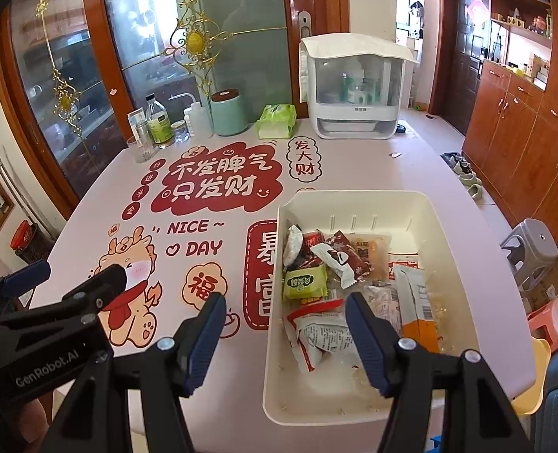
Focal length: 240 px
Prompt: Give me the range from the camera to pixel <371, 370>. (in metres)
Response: 0.076

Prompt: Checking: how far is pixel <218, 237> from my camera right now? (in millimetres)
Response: 438

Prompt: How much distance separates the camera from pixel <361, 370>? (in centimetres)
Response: 25.7

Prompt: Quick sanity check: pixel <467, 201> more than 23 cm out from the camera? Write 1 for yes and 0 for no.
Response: 1

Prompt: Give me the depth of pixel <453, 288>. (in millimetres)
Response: 245

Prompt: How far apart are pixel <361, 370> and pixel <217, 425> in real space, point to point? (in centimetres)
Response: 20.3

